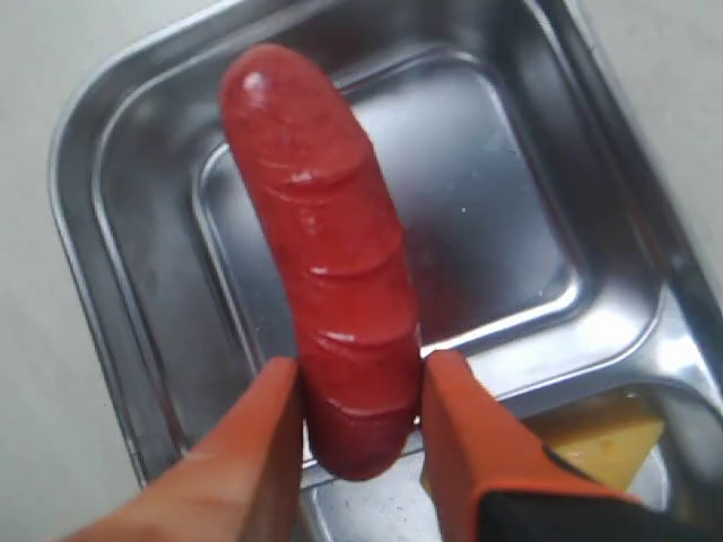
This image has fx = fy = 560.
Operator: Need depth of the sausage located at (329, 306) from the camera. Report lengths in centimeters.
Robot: In this image, the depth of the sausage located at (329, 306) is roughly 10 cm.
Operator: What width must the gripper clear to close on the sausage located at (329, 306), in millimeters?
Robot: For the sausage located at (329, 306), the width is 25 mm.
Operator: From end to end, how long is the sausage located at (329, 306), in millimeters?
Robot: At full length, the sausage located at (329, 306) measures close to 85 mm.
